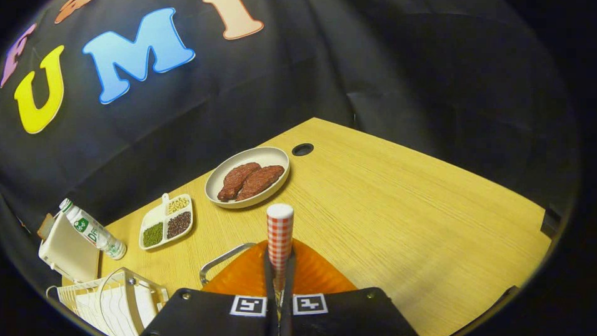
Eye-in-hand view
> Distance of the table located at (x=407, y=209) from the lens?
25.5 cm
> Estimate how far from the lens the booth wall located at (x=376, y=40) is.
54.1 cm
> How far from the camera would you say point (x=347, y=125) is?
83.8 cm
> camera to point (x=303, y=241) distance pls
27.0 cm
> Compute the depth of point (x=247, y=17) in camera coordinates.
54.4 cm
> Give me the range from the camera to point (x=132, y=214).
43.5 cm
